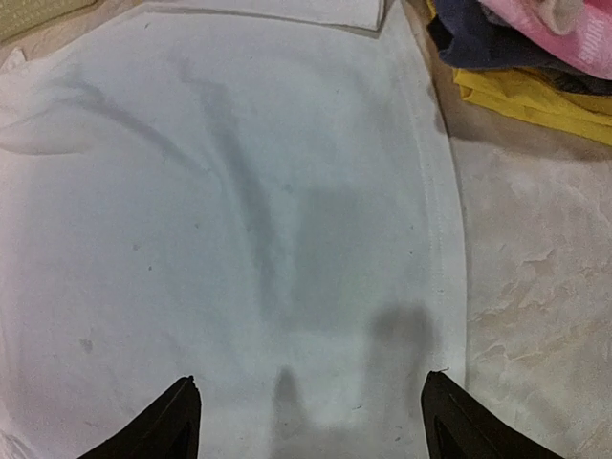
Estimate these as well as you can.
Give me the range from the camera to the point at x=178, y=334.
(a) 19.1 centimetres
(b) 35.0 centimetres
a

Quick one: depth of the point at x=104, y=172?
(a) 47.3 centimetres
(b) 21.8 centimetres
b

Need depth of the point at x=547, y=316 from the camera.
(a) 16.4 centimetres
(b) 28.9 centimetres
a

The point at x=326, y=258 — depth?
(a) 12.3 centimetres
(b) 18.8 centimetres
b

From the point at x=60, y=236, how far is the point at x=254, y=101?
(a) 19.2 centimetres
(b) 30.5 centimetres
a

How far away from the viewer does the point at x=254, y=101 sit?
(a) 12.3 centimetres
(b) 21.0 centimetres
b

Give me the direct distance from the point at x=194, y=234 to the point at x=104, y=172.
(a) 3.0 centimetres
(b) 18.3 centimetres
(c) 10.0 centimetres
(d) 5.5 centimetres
c

